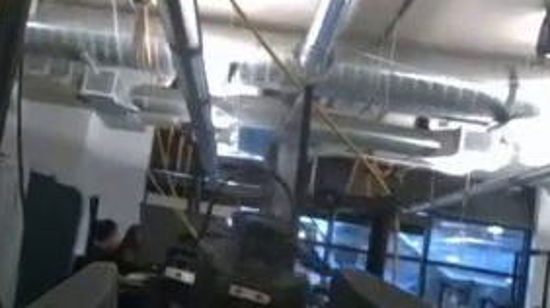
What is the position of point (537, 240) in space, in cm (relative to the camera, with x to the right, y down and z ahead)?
(194.7, 66.1, 507.8)

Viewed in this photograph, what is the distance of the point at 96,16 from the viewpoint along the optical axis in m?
3.98

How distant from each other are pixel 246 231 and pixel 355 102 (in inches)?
145.63

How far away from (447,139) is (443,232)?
2.351 ft

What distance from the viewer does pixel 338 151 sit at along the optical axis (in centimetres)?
500.1

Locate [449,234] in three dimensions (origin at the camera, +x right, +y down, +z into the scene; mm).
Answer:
(1311, 626, 5072)

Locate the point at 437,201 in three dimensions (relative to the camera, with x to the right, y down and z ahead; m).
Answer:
(1.239, 0.377, 5.142)

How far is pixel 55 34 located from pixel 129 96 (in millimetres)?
1106

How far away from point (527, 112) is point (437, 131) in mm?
946

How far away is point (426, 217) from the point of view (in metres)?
5.10

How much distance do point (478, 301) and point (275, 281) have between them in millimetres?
4688

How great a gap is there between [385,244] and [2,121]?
1017 mm

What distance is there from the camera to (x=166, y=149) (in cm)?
503.5

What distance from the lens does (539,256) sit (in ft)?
16.51

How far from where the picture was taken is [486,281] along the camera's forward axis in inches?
196.18

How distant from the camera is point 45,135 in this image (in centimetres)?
495.6

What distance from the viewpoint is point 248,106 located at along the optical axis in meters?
4.83

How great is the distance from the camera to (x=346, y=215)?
150.0 cm
